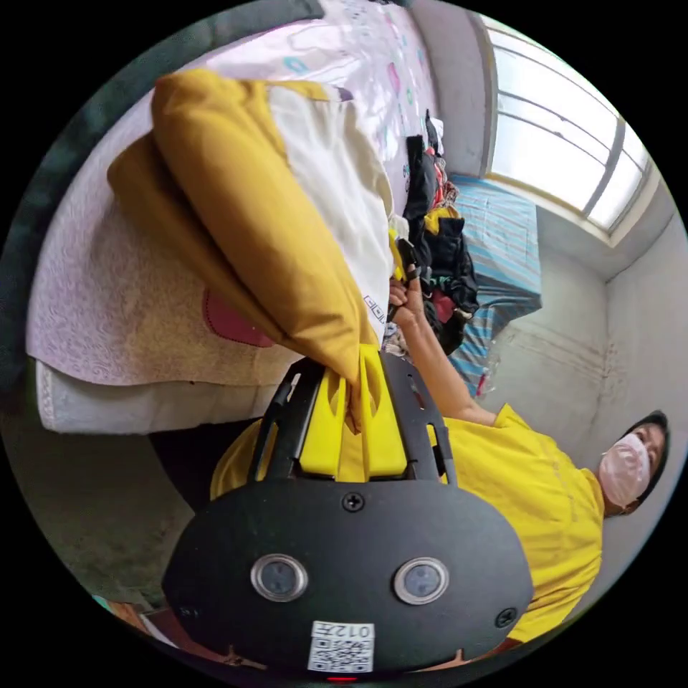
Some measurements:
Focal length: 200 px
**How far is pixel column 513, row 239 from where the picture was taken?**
1.87 m

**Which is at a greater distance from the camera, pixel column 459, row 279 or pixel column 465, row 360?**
pixel column 465, row 360

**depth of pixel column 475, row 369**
1.94 m

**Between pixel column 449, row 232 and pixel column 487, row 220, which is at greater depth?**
pixel column 487, row 220

